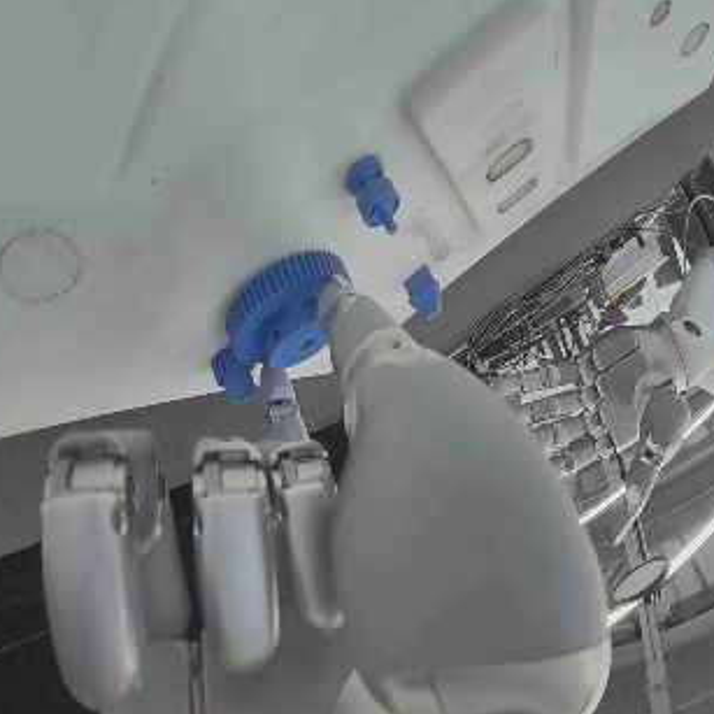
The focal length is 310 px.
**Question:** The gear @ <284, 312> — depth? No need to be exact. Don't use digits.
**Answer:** twelve centimetres

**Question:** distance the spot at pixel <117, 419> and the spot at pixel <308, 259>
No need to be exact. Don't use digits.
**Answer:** twelve centimetres

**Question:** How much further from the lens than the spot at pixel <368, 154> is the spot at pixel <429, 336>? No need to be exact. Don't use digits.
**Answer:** twenty-eight centimetres

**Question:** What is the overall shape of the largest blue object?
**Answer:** It is round and wheel-like, with a smaller cylindrical hub projecting from its face.

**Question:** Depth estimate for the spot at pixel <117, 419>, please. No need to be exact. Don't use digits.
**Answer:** fourteen centimetres

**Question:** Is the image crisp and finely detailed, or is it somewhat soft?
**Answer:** The image is somewhat soft, with limited fine detail.

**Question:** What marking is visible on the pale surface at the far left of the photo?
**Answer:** A faint circular outline

